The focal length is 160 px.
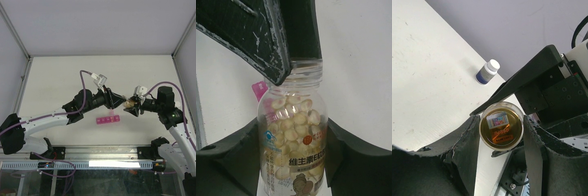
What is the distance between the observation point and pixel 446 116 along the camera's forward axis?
1.396 ft

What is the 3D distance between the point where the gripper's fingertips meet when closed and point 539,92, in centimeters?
7.7

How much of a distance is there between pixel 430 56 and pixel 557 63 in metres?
0.43

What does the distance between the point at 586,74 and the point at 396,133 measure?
356mm

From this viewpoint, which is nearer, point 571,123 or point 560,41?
point 571,123

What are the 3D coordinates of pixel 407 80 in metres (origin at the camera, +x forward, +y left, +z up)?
(0.414, 0.206, 0.042)

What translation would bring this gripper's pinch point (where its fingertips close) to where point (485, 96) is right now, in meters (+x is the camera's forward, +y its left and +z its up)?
(0.399, 0.027, 0.026)

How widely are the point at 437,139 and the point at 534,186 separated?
1.178 ft

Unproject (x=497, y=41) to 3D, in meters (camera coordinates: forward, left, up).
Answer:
(0.637, -0.032, 0.225)

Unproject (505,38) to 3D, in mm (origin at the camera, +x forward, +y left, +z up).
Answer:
(618, -63, 231)

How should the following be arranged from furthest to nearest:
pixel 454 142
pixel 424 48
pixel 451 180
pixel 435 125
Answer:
pixel 424 48, pixel 435 125, pixel 454 142, pixel 451 180

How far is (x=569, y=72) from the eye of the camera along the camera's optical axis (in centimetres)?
16.6

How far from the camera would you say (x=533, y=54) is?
23.83 inches

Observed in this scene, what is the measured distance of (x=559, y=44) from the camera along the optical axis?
55.0 centimetres

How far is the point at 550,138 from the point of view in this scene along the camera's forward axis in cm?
8.3

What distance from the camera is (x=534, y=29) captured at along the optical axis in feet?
1.84

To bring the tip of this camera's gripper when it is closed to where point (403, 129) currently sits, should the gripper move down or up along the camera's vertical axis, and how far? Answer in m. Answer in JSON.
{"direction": "down", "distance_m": 0.047}

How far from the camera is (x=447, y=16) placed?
0.67 metres

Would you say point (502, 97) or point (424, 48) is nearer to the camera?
point (502, 97)

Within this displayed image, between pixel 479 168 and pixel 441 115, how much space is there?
14.26 inches

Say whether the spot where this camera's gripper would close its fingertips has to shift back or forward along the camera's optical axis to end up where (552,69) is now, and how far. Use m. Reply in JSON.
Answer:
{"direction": "forward", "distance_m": 0.035}

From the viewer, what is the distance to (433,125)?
1.288ft

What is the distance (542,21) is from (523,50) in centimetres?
12.2

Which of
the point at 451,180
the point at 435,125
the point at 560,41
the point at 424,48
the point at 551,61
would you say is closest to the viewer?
the point at 451,180

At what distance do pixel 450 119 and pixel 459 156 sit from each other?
1.306 ft

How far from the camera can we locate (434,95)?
1.434 feet

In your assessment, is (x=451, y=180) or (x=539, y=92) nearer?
(x=451, y=180)
